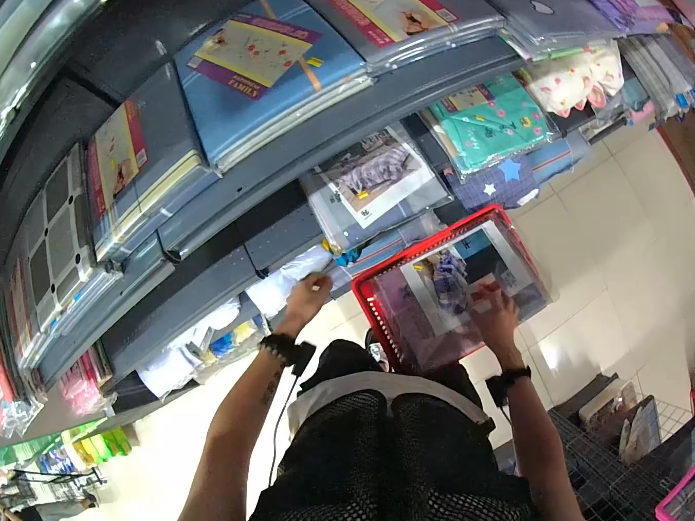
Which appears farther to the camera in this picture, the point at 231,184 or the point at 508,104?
the point at 508,104

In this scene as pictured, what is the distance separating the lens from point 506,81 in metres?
0.647

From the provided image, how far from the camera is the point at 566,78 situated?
0.569m

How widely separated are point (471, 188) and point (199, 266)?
81.8 centimetres

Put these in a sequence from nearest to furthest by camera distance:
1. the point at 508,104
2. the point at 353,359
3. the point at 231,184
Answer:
the point at 231,184
the point at 508,104
the point at 353,359

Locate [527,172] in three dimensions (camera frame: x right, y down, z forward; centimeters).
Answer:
(59.9, -30.6, 91.2)

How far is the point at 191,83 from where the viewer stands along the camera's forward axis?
394mm

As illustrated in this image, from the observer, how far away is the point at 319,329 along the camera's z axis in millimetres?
1466

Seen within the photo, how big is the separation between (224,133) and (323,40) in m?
0.187

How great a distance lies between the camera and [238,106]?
0.374m

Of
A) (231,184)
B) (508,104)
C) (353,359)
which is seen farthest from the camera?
(353,359)

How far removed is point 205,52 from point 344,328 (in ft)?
4.298

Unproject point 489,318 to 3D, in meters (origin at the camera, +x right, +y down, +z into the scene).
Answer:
(0.302, 0.121, 0.620)

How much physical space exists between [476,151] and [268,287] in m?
0.745

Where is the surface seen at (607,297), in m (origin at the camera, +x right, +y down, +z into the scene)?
(1.542, 0.196, 1.395)

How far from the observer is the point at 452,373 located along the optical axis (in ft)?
2.679

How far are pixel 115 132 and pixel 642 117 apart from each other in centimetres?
247.9

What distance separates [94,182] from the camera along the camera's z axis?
1.339 ft

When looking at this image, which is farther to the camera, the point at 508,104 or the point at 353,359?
the point at 353,359

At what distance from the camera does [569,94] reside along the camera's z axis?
594mm

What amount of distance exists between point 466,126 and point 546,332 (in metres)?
1.255

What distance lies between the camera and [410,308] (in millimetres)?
755
